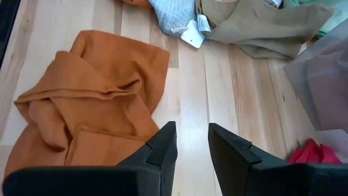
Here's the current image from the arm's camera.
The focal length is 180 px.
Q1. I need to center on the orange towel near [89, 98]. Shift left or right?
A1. left

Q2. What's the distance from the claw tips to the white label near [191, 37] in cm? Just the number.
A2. 21.7

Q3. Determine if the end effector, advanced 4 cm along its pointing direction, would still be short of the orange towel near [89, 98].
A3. Yep

